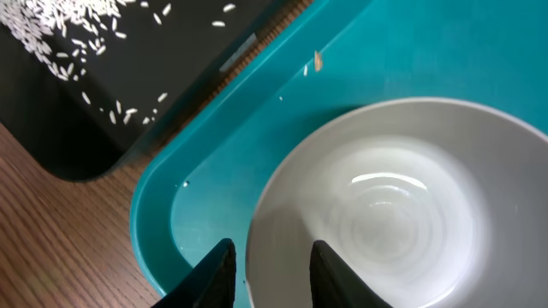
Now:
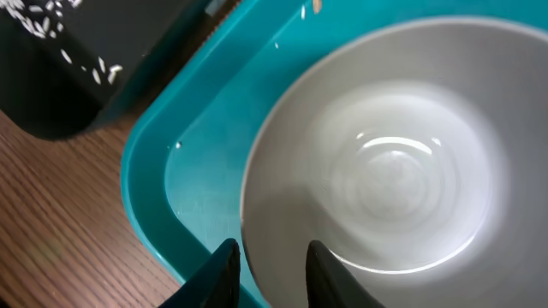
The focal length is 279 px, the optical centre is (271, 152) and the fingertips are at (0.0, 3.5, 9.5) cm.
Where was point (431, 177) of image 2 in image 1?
[420, 221]
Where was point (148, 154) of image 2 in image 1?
[158, 192]
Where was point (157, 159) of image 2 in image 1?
[166, 196]
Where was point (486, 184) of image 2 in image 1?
[467, 232]
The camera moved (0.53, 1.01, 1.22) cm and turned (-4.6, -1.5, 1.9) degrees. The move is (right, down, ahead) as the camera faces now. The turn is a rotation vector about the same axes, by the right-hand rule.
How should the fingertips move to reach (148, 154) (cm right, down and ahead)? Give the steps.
Match in image 1: (158, 192)
Lens distortion: small
Corrected for the turn = (158, 192) rotated by (4.6, 1.5, -1.9) degrees = (168, 173)
Parallax in x = 168 − 148 = 20 px
Pixels from centre = 168 − 271 = -103 px
Depth = (focal length × move right − pixels from centre × move ahead) ÷ parallax = (279 × 0.53 − (-103) × 1.22) ÷ 20 = (147.87 − (-125.66)) ÷ 20 = 273.53 ÷ 20 = 13.7 cm
Right of the camera = (x − centre x) × depth ÷ focal length = (148 − 271) × 13.7 ÷ 279 = -6.0 cm
Down from the camera = (y − centre y) × depth ÷ focal length = (154 − 152) × 13.7 ÷ 279 = 0.1 cm
Offset = (right, down, depth) − fingertips = (-6.0, 0.1, 13.7) − (0.0, 3.5, 9.5) = (-6.0, -3.4, 4.2) cm
Between the fingers? no
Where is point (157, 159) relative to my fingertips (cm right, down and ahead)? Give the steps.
Match in image 1: (166, 196)
Lens distortion: small
Corrected for the turn = (166, 196) rotated by (4.6, 1.5, -1.9) degrees = (176, 176)
Parallax in x = 176 − 157 = 19 px
Pixels from centre = 176 − 271 = -95 px
Depth = (focal length × move right − pixels from centre × move ahead) ÷ parallax = (279 × 0.53 − (-95) × 1.22) ÷ 19 = (147.87 − (-115.9)) ÷ 19 = 263.77 ÷ 19 = 13.9 cm
Right of the camera = (x − centre x) × depth ÷ focal length = (157 − 271) × 13.9 ÷ 279 = -5.7 cm
Down from the camera = (y − centre y) × depth ÷ focal length = (159 − 152) × 13.9 ÷ 279 = 0.3 cm
Offset = (right, down, depth) − fingertips = (-5.7, 0.3, 13.9) − (0.0, 3.5, 9.5) = (-5.7, -3.2, 4.4) cm
Between the fingers? no
